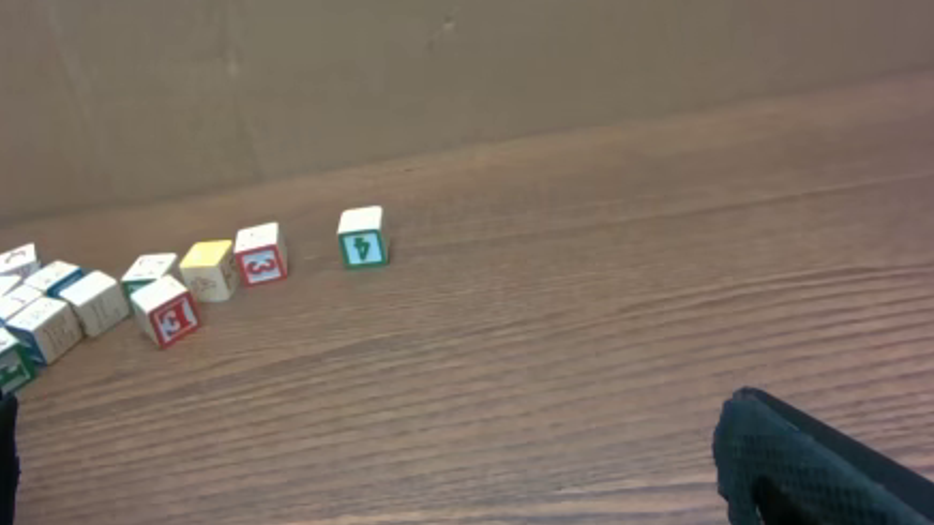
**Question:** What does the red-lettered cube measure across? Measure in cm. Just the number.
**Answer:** 3.5

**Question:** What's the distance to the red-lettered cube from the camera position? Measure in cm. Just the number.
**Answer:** 44.1

